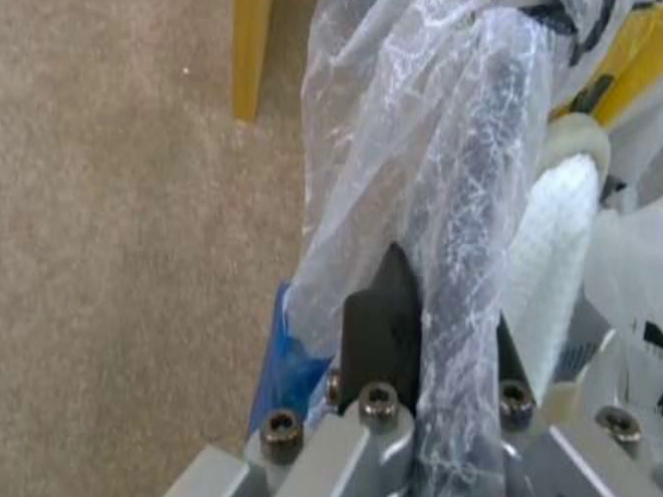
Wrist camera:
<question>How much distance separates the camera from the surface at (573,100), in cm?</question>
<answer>approx. 13.3cm</answer>
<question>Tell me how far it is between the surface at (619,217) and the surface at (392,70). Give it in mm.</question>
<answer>approx. 92mm</answer>
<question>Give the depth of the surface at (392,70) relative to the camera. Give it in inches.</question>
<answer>approx. 5.3in</answer>
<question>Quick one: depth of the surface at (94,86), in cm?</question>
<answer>approx. 50.6cm</answer>
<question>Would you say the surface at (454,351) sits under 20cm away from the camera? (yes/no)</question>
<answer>yes</answer>
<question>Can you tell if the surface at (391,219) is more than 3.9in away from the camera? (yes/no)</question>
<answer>yes</answer>
